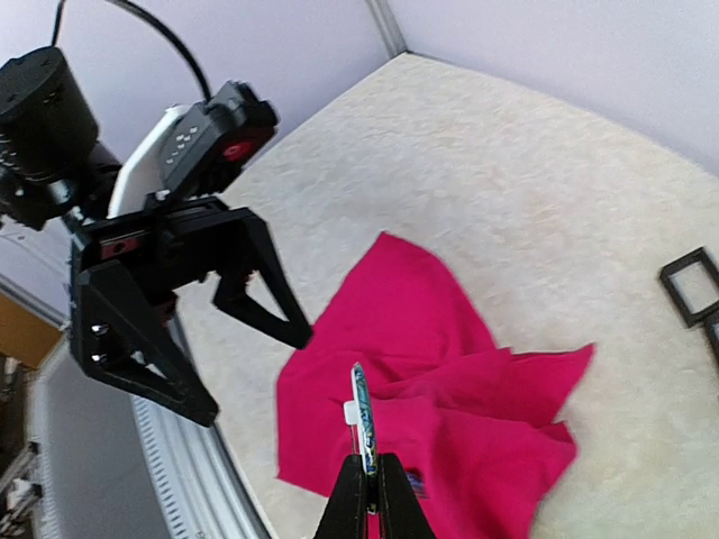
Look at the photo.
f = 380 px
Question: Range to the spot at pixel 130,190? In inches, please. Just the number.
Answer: 6.3

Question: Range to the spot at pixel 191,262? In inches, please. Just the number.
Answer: 8.1

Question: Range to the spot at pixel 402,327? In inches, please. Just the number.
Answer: 16.3

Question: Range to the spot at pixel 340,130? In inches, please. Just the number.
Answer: 26.3

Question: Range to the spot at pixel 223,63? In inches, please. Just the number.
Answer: 25.9

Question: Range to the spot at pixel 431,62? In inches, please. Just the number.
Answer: 28.0

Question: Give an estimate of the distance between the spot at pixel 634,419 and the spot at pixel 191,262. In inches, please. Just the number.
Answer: 15.6

